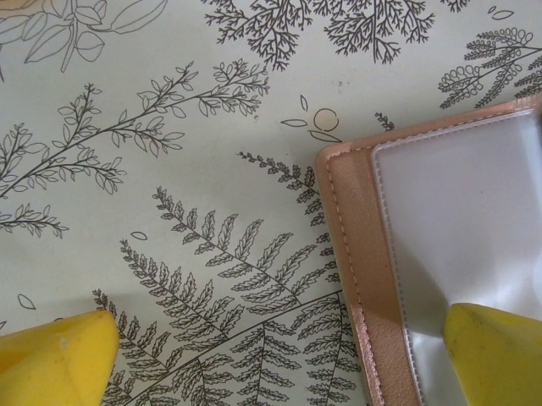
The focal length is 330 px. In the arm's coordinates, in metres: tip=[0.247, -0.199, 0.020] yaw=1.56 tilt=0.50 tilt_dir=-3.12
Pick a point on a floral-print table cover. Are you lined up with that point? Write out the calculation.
Floral-print table cover: pixel (166, 124)
Going straight down, the gripper lands at: (280, 316)
Offset right in the picture ≈ -0.035 m
Offset up in the picture ≈ 0.060 m
Picture right, in the arm's axes = (cos(yaw), sin(yaw)) = (cos(1.56), sin(1.56)) = (0.011, 1.000)
Picture up, in the arm's axes = (-sin(yaw), cos(yaw)) = (-1.000, 0.011)
Move = offset right × picture right + offset up × picture up = -0.035 × (0.011, 1.000) + 0.060 × (-1.000, 0.011) = (-0.060, -0.034) m
Goal = tip + move = (0.247, -0.199) + (-0.060, -0.034) = (0.187, -0.233) m
Distance to move = √((-0.060)² + (-0.034)²) = 0.069 m
Lined up (within 0.02 m)? 0.069 ≥ 0.02, so no
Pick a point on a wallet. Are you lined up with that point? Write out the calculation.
Wallet: pixel (434, 203)
Going straight down, the gripper lands at: (280, 316)
Offset right in the picture ≈ 0.045 m
Offset up in the picture ≈ 0.033 m
Picture right, in the arm's axes = (cos(yaw), sin(yaw)) = (cos(1.56), sin(1.56)) = (0.011, 1.000)
Picture up, in the arm's axes = (-sin(yaw), cos(yaw)) = (-1.000, 0.011)
Move = offset right × picture right + offset up × picture up = 0.045 × (0.011, 1.000) + 0.033 × (-1.000, 0.011) = (-0.033, 0.045) m
Goal = tip + move = (0.247, -0.199) + (-0.033, 0.045) = (0.214, -0.154) m
Distance to move = √((-0.033)² + 0.045²) = 0.056 m
Lined up (within 0.02 m)? 0.056 ≥ 0.02, so no
